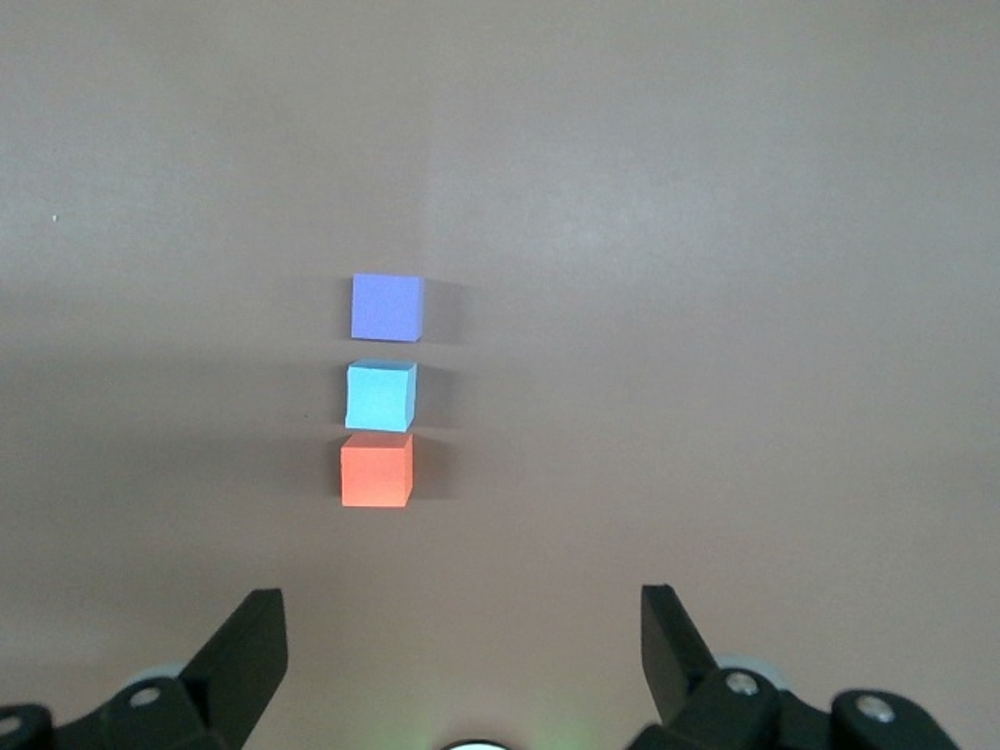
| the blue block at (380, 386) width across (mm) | 64 |
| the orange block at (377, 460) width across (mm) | 67 |
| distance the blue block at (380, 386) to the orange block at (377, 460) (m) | 0.072 |
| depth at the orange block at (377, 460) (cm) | 58.9 |
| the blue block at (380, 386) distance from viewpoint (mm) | 581 |
